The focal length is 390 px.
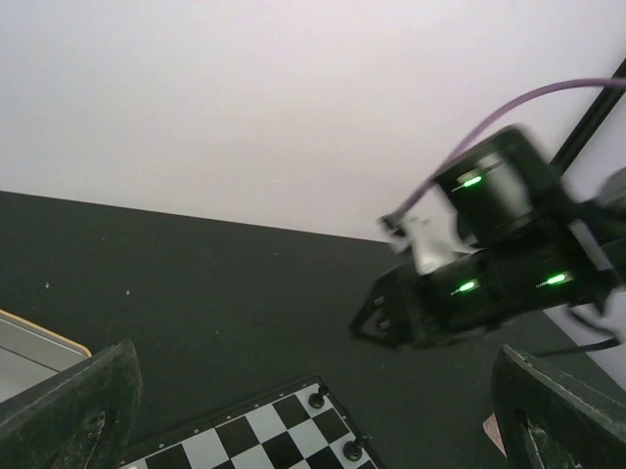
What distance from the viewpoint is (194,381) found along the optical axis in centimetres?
40.3

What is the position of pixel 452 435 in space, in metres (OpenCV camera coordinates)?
(0.169, 0.242, 0.465)

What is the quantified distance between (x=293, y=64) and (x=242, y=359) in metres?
0.429

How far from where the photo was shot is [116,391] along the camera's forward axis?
0.085 m

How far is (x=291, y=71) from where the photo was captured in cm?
58.6

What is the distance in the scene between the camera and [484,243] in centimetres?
26.2

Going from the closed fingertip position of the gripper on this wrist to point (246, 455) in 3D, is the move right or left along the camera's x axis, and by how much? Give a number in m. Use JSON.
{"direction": "left", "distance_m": 0.061}

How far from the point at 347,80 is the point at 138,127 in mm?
332

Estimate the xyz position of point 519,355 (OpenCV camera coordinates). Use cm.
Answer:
(4.6, 2.6, 8.5)

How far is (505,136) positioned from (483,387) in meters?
0.444

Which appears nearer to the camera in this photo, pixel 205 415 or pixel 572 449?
pixel 572 449

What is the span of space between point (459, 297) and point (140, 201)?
539 mm

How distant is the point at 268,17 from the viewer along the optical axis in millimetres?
532

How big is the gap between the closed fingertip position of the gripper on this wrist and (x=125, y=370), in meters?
0.045

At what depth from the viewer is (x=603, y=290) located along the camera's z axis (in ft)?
0.761

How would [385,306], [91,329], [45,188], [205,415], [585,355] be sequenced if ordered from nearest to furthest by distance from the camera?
[385,306]
[205,415]
[91,329]
[45,188]
[585,355]

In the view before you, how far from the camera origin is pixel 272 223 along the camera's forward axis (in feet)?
2.435

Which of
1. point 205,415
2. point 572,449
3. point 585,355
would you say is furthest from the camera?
point 585,355

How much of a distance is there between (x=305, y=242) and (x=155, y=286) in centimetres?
29.5

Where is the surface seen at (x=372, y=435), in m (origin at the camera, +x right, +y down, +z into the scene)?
(0.065, 0.221, 0.426)

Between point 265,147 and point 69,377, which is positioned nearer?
point 69,377

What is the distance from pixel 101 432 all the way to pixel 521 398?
0.090m

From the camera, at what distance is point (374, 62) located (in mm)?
616

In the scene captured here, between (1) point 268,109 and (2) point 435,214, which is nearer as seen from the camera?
(1) point 268,109

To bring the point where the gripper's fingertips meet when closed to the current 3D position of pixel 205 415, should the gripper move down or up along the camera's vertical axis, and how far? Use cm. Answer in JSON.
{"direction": "down", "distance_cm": 14.3}

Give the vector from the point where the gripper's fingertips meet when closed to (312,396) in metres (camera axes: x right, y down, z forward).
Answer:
(-0.002, 0.139, 0.318)

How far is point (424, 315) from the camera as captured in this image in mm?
296
